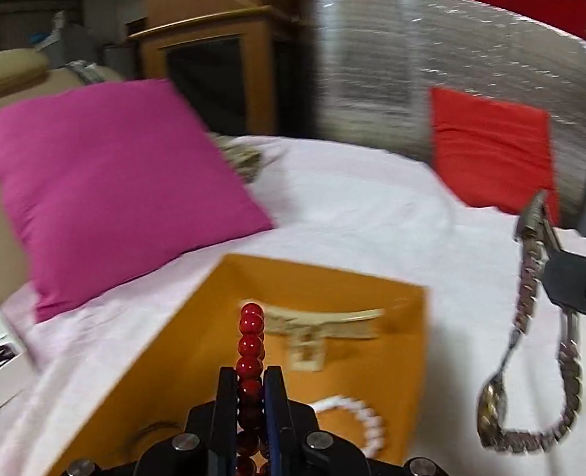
**Question:** Depth reading at pixel (239, 10) in centimeters?
**Answer:** approx. 74.8 cm

**Question:** Length of the straight line joining pixel (239, 10) and pixel (137, 61) in centimeters?
**Answer:** approx. 444.9 cm

**Question:** Measured from the camera, is pixel (461, 460) farther than pixel (281, 417)? Write 1 for yes and 0 for no.
**Answer:** 1

**Question:** hey which is further back, pixel (496, 470) or pixel (137, 61)
**Answer:** pixel (137, 61)

